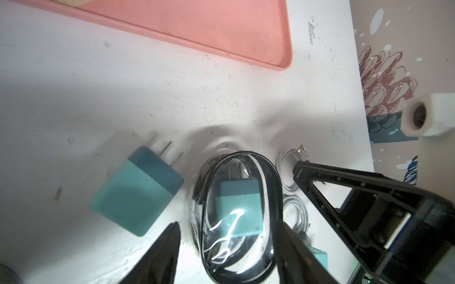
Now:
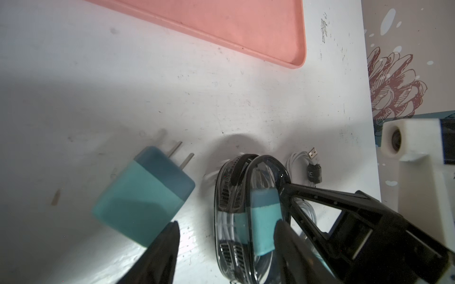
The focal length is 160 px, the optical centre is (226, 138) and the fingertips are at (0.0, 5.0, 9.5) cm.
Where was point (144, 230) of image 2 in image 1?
[138, 221]
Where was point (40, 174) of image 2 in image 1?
[43, 173]
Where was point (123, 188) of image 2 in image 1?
[118, 185]
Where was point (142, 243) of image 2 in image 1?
[137, 233]
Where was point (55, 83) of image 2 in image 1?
[54, 92]
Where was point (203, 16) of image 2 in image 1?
[190, 27]
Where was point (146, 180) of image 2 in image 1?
[138, 177]
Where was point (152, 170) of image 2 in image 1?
[145, 168]
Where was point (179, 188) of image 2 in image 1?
[169, 184]
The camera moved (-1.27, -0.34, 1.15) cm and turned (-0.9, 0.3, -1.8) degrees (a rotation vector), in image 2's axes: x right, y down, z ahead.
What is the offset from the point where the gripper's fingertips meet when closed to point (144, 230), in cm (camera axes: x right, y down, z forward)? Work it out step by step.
Match in image 1: (138, 221)
Lens distortion: small
Corrected for the turn = (138, 221) rotated by (0.9, -0.3, 1.8) degrees = (135, 215)
Parallax in y = 215 - 230 = -15 px
Pixels from centre = 215 - 138 = 77 px
Depth = (focal length * move down - pixels from centre * move ahead) / parallax = (160 * (-0.34) - 77 * 1.15) / (-15) = (-54.4 - 88.55) / (-15) = -142.95 / (-15) = 9.5 cm
Right of the camera ~ -4.9 cm
Down from the camera ~ 5.1 cm
From the fingertips = (right, down, depth) - fingertips = (-4.9, 5.1, 9.5) - (0.0, 5.0, 9.5) = (-4.9, 0.1, 0.0) cm
Is that point where the fingertips would close? maybe
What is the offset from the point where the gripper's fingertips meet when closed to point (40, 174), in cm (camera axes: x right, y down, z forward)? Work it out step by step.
Match in image 1: (43, 173)
Lens distortion: small
Corrected for the turn = (43, 173) rotated by (0.9, -0.3, 1.8) degrees = (41, 165)
Parallax in y = 165 - 174 = -9 px, too small to triangulate
Depth by eye ~ 8.8 cm
Right of the camera ~ -10.2 cm
Down from the camera ~ 1.8 cm
From the fingertips = (right, down, depth) - fingertips = (-10.2, 1.8, 8.8) - (0.0, 5.0, 9.5) = (-10.2, -3.2, -0.7) cm
Is that point where the fingertips would close? no
